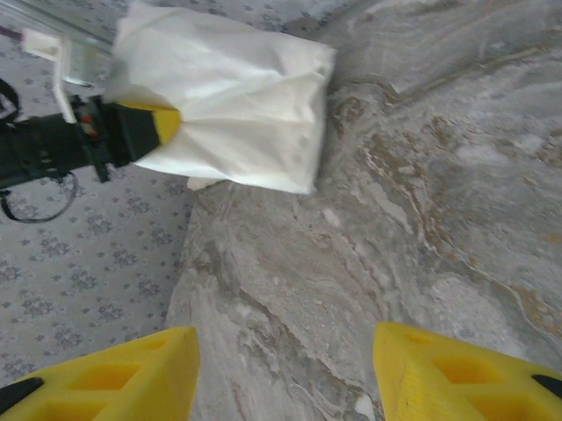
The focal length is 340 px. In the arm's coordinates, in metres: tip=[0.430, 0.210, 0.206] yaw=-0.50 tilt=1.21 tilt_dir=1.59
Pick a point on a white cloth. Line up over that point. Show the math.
White cloth: at (247, 87)
Going straight down, the gripper lands at: (550, 365)
Gap right in the picture ~ -0.145 m
Gap up in the picture ~ 0.278 m
Picture right, in the arm's axes = (cos(yaw), sin(yaw)) = (cos(-0.50), sin(-0.50)) = (0.878, -0.479)
Picture up, in the arm's axes = (-sin(yaw), cos(yaw)) = (0.479, 0.878)
Move = gap right * picture right + gap up * picture up = -0.145 * (0.878, -0.479) + 0.278 * (0.479, 0.878) = (0.006, 0.314) m
Target = tip + move = (0.430, 0.210) + (0.006, 0.314) = (0.436, 0.524) m
Distance to move = sqrt(0.006**2 + 0.314**2) = 0.314 m
Lined up before the move (within 0.02 m)? 0.314 >= 0.02, so no
